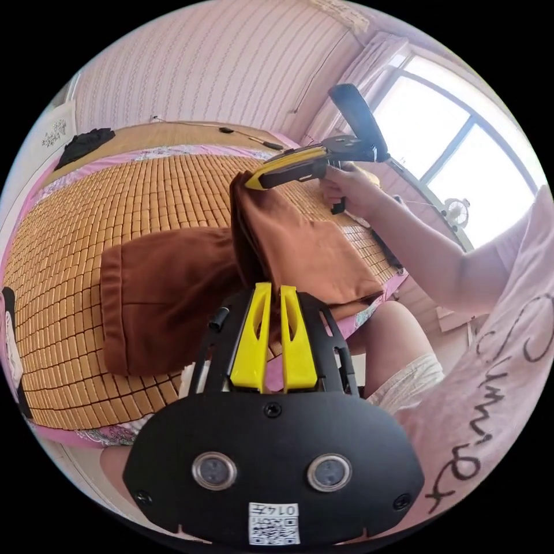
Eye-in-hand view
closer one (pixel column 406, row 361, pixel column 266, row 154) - pixel column 406, row 361
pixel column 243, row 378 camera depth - 2 in
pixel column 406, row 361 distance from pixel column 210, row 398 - 15 in
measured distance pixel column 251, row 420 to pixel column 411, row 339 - 16 in
